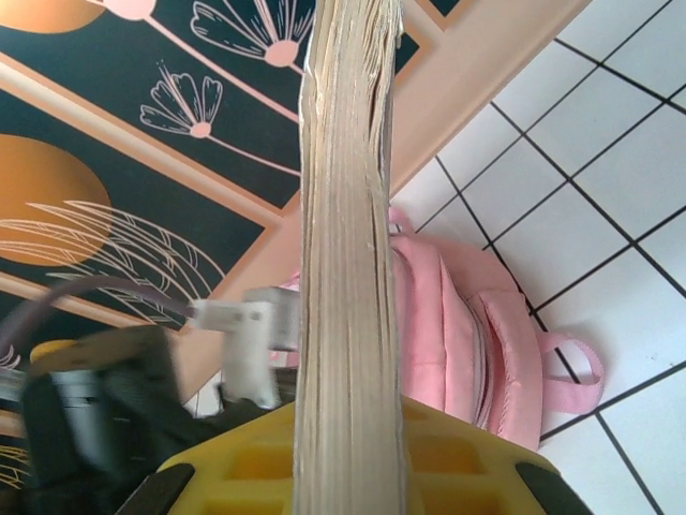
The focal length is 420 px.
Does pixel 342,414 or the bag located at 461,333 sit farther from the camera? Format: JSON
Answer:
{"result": "bag located at 461,333"}
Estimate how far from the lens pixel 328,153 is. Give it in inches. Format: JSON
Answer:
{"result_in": 2.8}
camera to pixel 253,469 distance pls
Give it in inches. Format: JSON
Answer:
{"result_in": 2.6}
